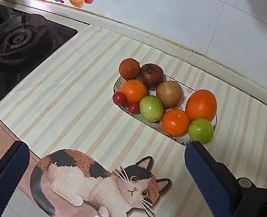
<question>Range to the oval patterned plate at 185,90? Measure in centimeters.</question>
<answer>approximately 50.3 centimeters</answer>
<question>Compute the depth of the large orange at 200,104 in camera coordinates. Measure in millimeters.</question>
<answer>approximately 419 millimeters</answer>
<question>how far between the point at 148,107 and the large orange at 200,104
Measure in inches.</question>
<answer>approximately 4.7 inches</answer>
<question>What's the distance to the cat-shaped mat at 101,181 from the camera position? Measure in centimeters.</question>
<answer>approximately 38.6 centimeters</answer>
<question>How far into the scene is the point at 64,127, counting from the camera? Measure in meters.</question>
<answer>approximately 0.442 meters</answer>
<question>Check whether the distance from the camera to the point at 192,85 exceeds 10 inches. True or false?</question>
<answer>true</answer>
